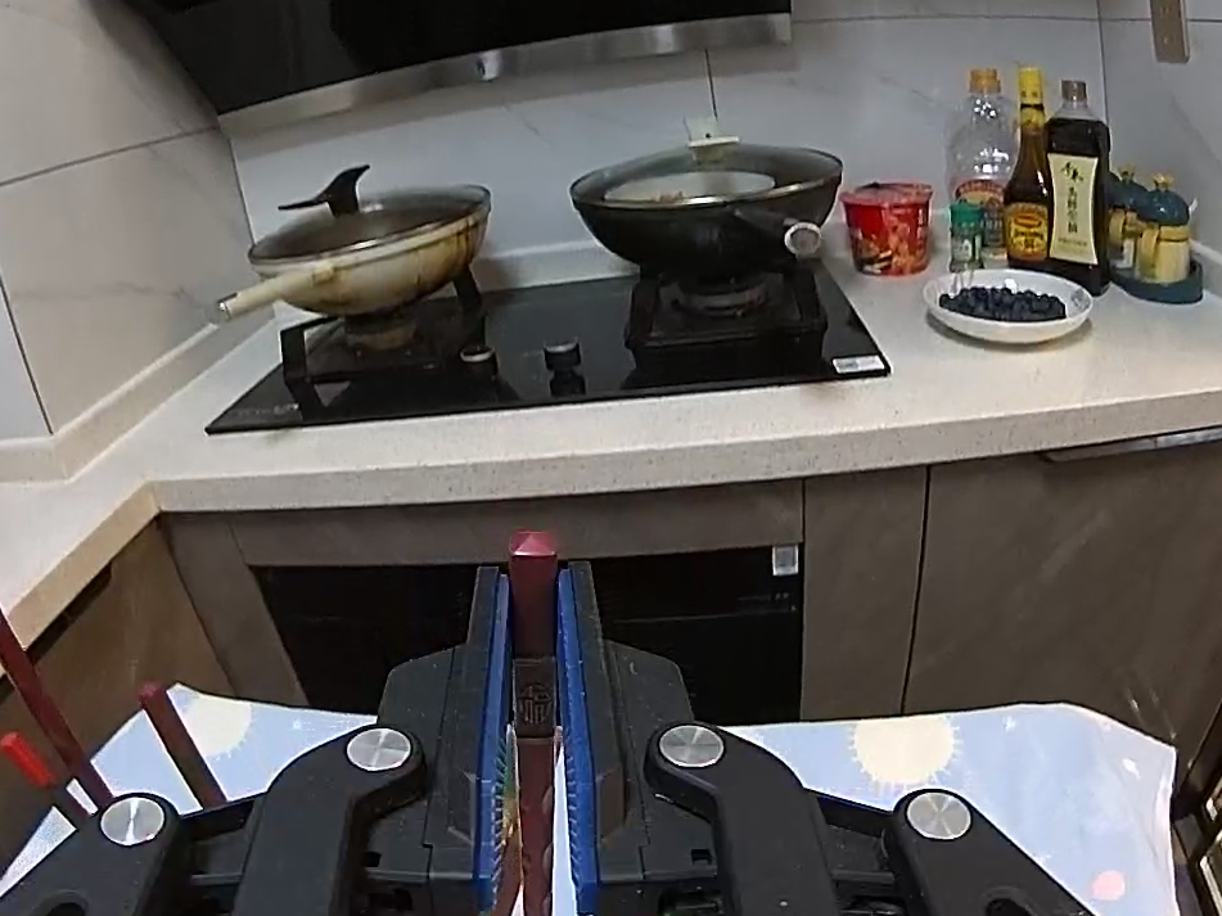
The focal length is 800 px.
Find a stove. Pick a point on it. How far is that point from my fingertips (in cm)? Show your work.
Where the fingertips would meet: pixel (543, 616), depth ≈ 12.9 cm
Stove: pixel (400, 348), depth ≈ 98.5 cm
Forward = object depth - fingertip depth = 98.5 - 12.9 = 85.6 cm
Right of the fingertips ≈ -17.1 cm
Down from the fingertips ≈ -9.6 cm
Total distance = sqrt(forward^2 + right^2 + down^2) = sqrt(85.6^2 + (-17.1)^2 + (-9.6)^2) = 87.8 cm
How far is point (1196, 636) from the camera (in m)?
0.68
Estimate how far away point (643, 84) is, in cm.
110.4
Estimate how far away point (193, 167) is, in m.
1.13
